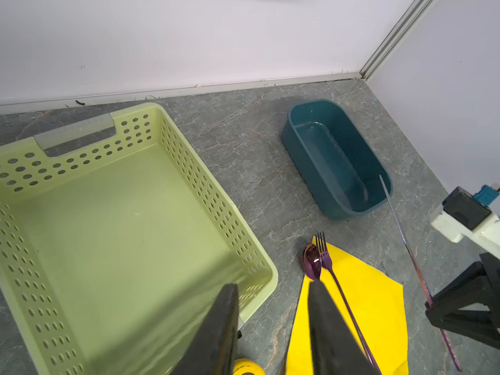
Would you say the green basket near <116, 235> is less than 0.1m from the gripper's fingertips?
Answer:
no
